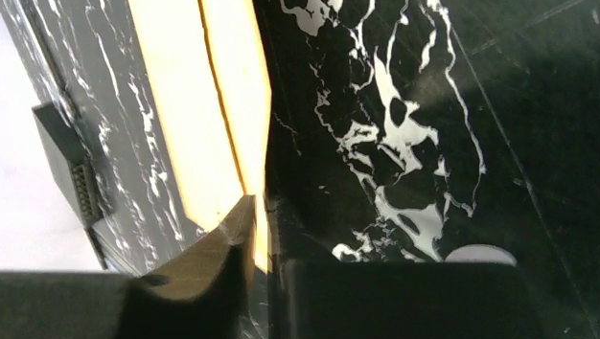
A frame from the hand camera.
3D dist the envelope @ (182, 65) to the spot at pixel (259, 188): 3.1 inches
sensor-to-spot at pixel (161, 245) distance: 16.3 inches
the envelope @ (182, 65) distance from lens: 8.5 inches
